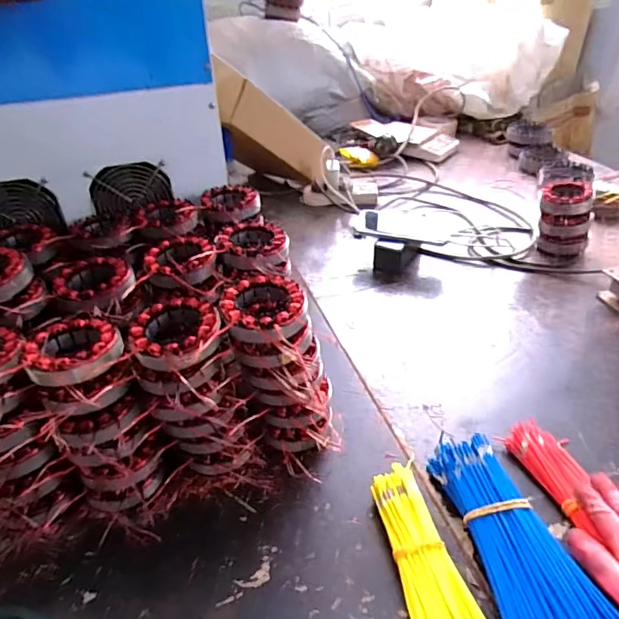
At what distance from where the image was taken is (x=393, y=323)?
0.777 metres

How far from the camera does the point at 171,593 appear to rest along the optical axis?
44.1cm

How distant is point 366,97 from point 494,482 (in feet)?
4.501

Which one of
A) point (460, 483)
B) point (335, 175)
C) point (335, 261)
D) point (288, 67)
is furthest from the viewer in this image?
point (288, 67)

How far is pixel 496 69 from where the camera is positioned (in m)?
1.587

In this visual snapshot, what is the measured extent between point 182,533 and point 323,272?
548 mm

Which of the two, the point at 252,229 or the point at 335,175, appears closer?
the point at 252,229

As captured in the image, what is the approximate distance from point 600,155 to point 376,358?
5.588 feet

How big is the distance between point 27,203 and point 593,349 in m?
0.834

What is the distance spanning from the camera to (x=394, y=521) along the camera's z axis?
46.6cm

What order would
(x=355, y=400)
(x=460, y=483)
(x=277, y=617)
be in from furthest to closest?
(x=355, y=400) → (x=460, y=483) → (x=277, y=617)

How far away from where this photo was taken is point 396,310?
805 millimetres

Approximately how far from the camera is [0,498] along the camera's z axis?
45.9cm

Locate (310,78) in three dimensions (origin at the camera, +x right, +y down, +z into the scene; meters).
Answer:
(0.002, -0.717, 1.567)

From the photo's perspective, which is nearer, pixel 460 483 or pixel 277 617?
pixel 277 617

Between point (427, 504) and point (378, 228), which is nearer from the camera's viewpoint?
point (427, 504)

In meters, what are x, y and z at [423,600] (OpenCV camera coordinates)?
(0.098, 0.250, 0.408)

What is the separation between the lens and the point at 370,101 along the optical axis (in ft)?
5.161

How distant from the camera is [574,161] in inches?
47.46

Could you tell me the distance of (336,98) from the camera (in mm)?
1597

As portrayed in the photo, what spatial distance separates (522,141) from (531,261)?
545mm

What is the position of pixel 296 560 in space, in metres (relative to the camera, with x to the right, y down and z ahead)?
(-0.013, 0.244, 0.460)

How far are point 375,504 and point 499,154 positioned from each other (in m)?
1.241
